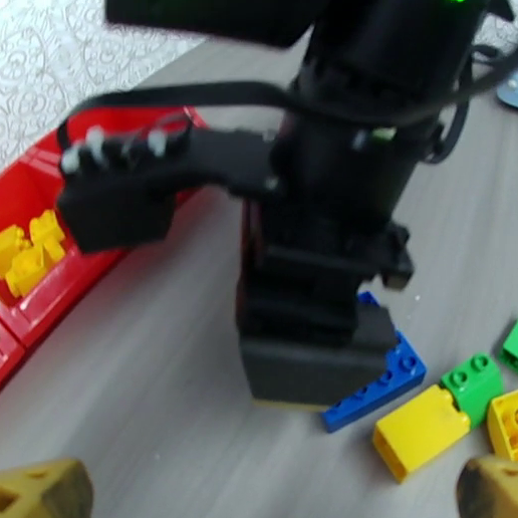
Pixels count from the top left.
**Does the yellow brick at pixel <421, 431> have to shift right to be in line with the gripper, which stays put? Return a boolean.**
False

**Relative to the gripper, is the green brick at pixel <473, 385> positioned on the left or the right in this image?**
Right.

**Is advancing the gripper 20 cm too little to take its fingertips up to the green brick at pixel <473, 385>? Return a boolean.**
False

